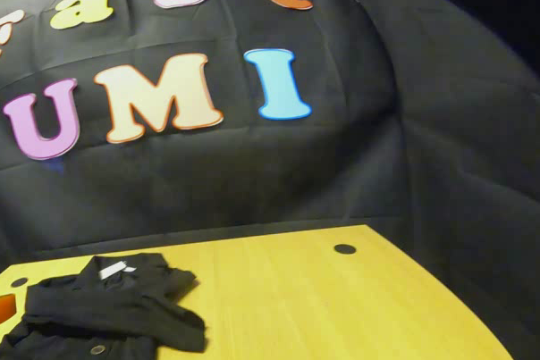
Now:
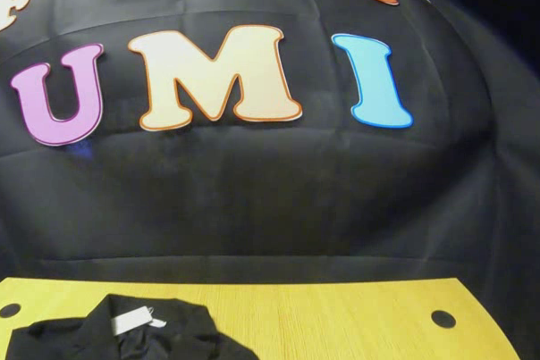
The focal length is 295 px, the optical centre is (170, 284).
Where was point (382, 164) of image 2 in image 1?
[290, 148]
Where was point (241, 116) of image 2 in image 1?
[179, 126]
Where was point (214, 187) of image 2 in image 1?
[163, 180]
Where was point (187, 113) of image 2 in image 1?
[140, 128]
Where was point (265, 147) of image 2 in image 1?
[197, 148]
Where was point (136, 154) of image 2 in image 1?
[105, 161]
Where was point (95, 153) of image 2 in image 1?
[74, 162]
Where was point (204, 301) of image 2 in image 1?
[161, 252]
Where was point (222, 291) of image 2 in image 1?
[174, 248]
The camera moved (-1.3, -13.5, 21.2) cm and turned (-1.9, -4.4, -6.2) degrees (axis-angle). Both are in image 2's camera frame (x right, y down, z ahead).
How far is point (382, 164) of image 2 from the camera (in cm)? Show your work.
Match in image 1: (290, 148)
Lens distortion: too large to triangulate
Depth by eye ≈ 48.3 cm
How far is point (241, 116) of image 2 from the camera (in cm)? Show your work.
Match in image 1: (179, 126)
Lens distortion: too large to triangulate
Depth by eye ≈ 51.2 cm
